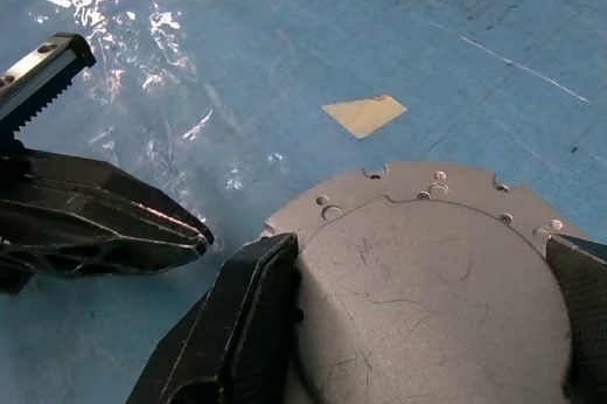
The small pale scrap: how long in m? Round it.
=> 0.03
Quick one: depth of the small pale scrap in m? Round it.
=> 0.19
